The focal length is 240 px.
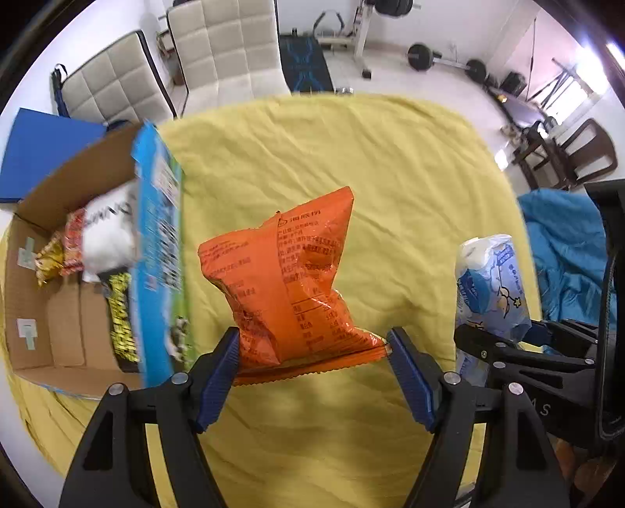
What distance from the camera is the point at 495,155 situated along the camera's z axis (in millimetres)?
1275

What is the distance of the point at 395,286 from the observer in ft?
0.854

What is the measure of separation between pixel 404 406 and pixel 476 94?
2.597 meters

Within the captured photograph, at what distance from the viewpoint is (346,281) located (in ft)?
0.850

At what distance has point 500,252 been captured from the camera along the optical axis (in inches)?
5.29

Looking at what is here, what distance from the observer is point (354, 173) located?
0.933 ft

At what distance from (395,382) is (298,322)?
0.666 feet

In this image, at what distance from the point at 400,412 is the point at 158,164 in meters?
0.373

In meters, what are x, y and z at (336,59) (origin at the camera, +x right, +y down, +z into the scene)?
(0.173, -1.569, 1.326)

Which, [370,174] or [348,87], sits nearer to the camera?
[370,174]

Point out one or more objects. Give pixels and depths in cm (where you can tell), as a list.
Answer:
- blue folder (43, 152)
- orange snack bag (289, 281): 10.3 cm
- open cardboard box (59, 297)
- yellow cloth (352, 164): 28.7 cm

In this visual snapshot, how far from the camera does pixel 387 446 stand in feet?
0.733

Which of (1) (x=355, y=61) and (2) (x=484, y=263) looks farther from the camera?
(1) (x=355, y=61)

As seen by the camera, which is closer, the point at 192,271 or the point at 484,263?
the point at 484,263

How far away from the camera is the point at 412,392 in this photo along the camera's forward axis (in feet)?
0.258

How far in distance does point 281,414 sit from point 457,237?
306 mm

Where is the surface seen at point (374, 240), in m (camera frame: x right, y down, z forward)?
(0.070, -0.029, 0.270)

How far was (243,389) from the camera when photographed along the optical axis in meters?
0.227
